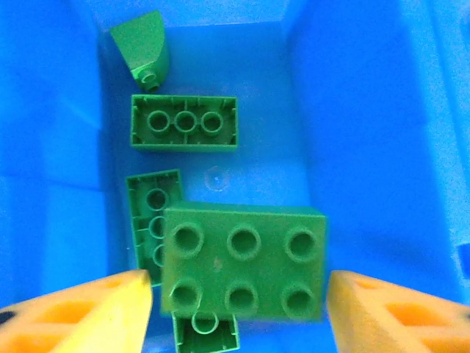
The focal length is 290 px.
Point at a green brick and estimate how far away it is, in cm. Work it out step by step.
Position in the image: (245, 261)
Endpoints: (165, 258), (322, 265)
Apparent size = sqrt((322 - 165)^2 + (265 - 258)^2) = 157 px
Physical size: about 4.2 cm
Distance = focal length * physical size / apparent size = 290 * 4.2 / 157 = 7.8 cm
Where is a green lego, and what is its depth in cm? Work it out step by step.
Position in the image: (139, 38)
Endpoints: (125, 62), (167, 45)
Apparent size = sqrt((167 - 125)^2 + (62 - 45)^2) = 45 px
Physical size: about 2.8 cm
Distance = focal length * physical size / apparent size = 290 * 2.8 / 45 = 18.0 cm
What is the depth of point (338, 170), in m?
0.166
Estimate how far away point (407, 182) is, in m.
0.113
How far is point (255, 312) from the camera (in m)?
0.076
